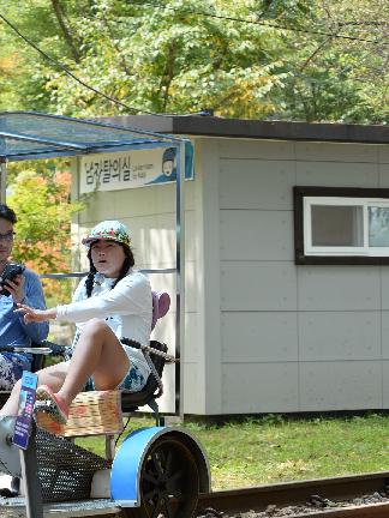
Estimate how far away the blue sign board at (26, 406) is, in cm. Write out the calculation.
Edges: (31, 372), (21, 449)
Real size ≈ 35.5 cm
Apparent size = √((31 − 21)² + (449 − 372)²) = 78 px
Focal length ≈ 2730 px
Distance from the camera = focal length × real size ÷ apparent size = 2730 × 35.5 ÷ 78 = 1242.5 cm
